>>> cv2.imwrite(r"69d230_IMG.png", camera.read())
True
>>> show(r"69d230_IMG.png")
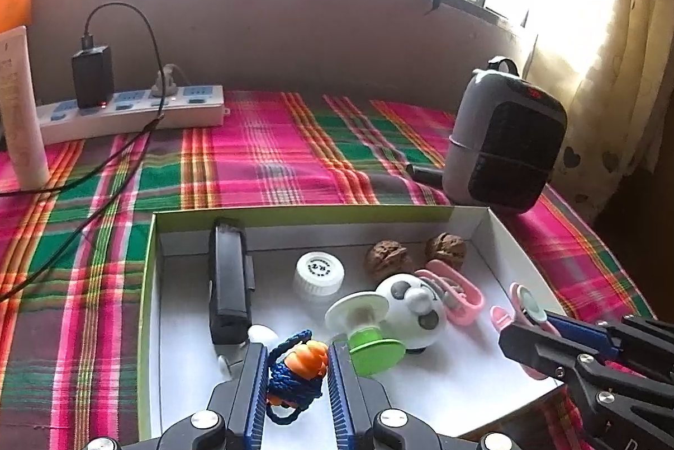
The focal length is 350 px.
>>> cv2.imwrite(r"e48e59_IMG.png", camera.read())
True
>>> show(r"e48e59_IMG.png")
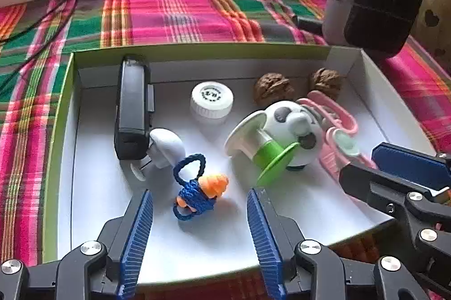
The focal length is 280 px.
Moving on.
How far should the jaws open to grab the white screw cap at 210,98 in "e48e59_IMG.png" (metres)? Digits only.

0.026

